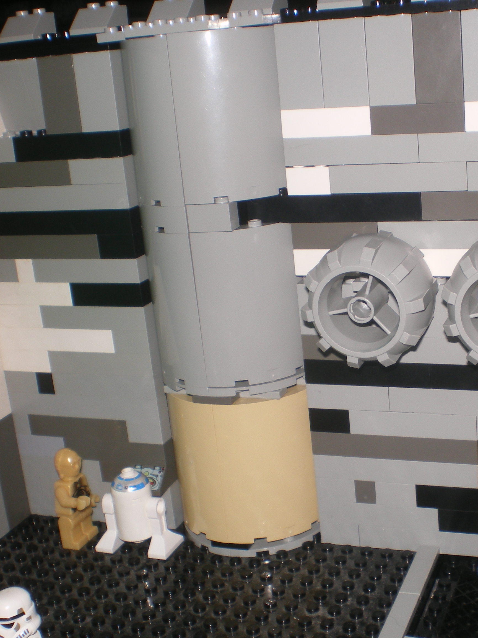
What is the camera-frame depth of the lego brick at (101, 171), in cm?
35.2
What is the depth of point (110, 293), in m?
0.362
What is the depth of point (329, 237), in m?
0.329
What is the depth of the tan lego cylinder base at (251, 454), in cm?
37.8
